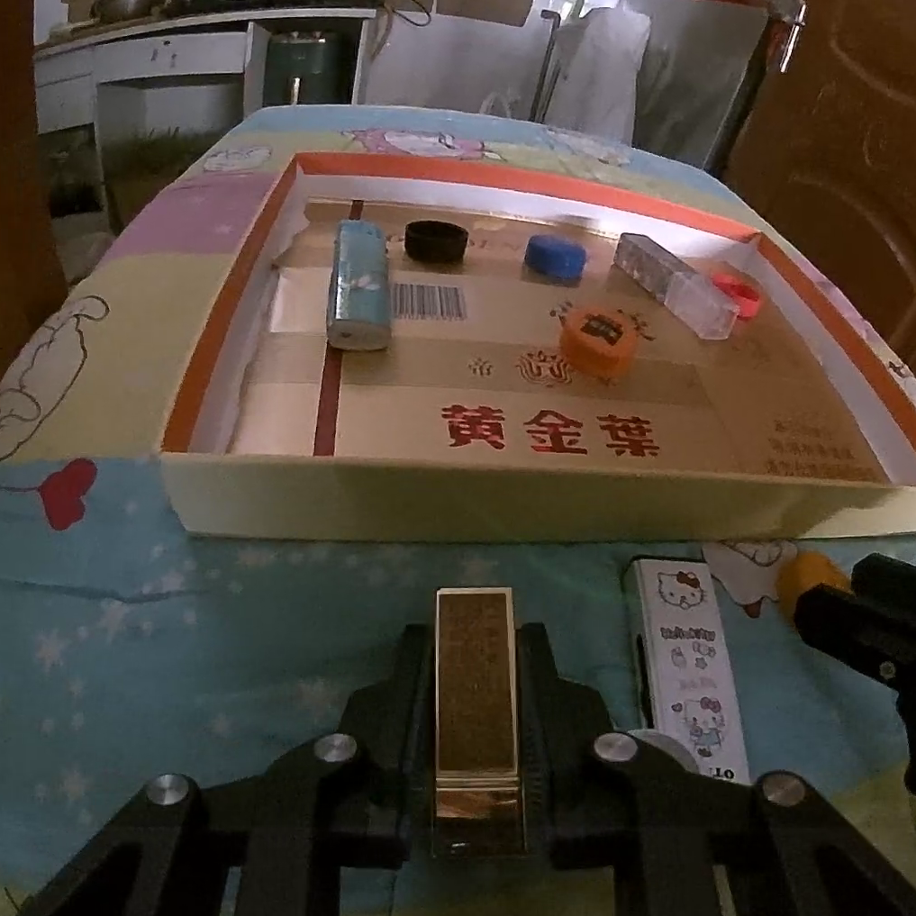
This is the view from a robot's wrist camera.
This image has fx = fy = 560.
[request] Suppose someone pokes the orange cap at (x=601, y=338) so it slides right in the picture; does it go away from the centre or toward the centre of the frame?
[reply] away from the centre
[request] For a time-of-flight sensor at the lens, would the orange cap at (x=601, y=338) or the gold bar return its echo earlier? Answer the orange cap at (x=601, y=338) or the gold bar.
[reply] the gold bar
